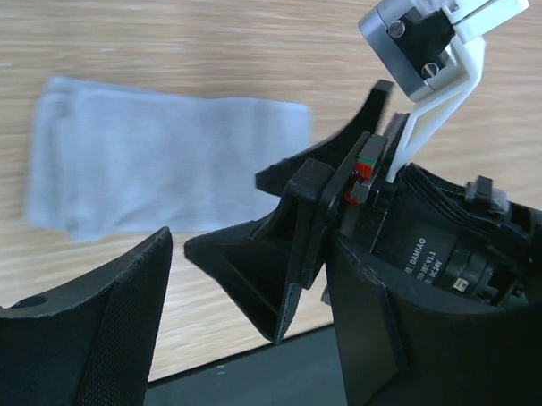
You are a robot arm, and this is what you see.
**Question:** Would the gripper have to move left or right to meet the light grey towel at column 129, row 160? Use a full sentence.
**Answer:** Horizontally, the light grey towel at column 129, row 160 is offset from the gripper to the left.

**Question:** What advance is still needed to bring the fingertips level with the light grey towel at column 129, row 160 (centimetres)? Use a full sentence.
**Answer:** Counting only the direction the gripper points, the light grey towel at column 129, row 160 is ahead of the jaw tips by 14.8 cm.

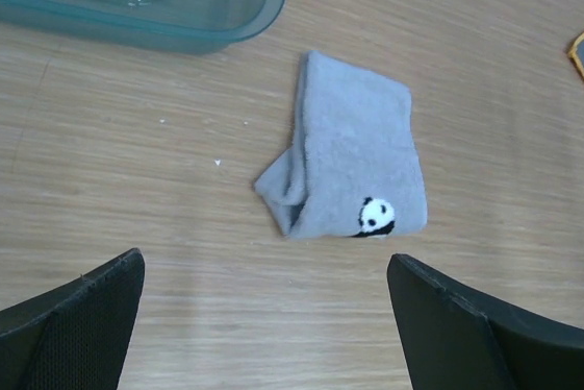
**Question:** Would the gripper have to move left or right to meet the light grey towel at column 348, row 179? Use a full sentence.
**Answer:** Horizontally, the light grey towel at column 348, row 179 is offset from the gripper to the right.

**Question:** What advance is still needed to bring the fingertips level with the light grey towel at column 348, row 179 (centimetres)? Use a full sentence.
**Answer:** Counting only the direction the gripper points, the light grey towel at column 348, row 179 is ahead of the jaw tips by 20.9 cm.

